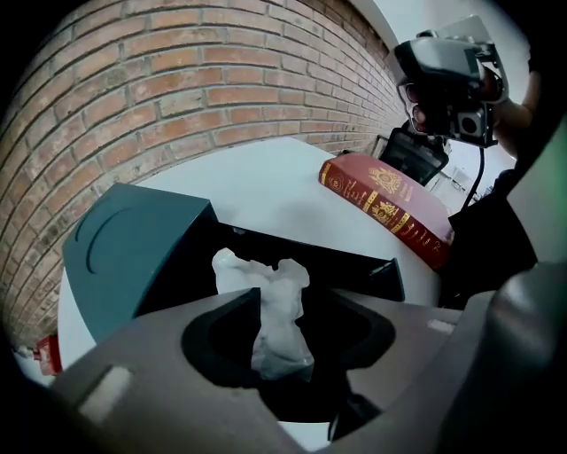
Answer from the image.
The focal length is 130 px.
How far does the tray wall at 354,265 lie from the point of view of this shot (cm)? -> 12.1 centimeters
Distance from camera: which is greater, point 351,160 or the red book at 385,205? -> point 351,160
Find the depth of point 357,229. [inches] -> 7.8 inches
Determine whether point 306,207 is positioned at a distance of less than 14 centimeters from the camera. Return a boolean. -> false
